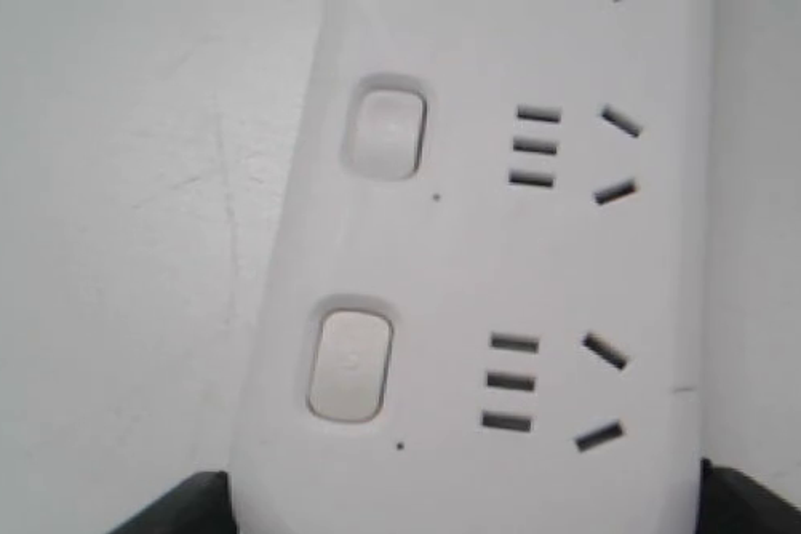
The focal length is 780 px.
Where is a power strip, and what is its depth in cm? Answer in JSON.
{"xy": [470, 419], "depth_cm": 10.3}
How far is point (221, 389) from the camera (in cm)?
14.7
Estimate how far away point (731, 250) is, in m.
0.162
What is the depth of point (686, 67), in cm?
12.2
